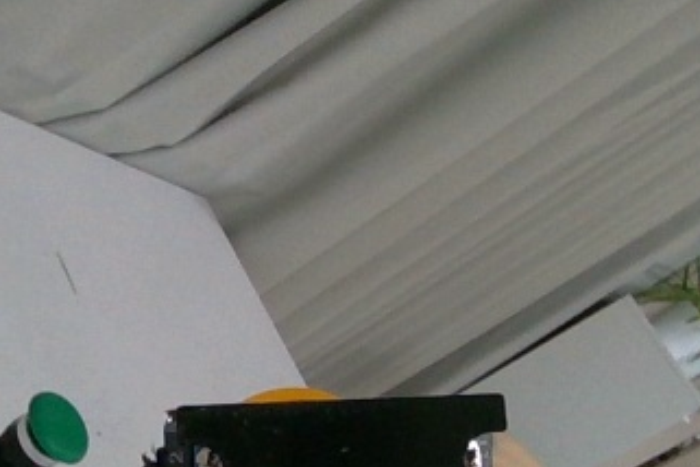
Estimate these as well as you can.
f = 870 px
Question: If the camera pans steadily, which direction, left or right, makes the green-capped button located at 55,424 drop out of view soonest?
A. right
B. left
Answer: A

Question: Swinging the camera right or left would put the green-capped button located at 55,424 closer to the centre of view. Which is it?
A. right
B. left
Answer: B

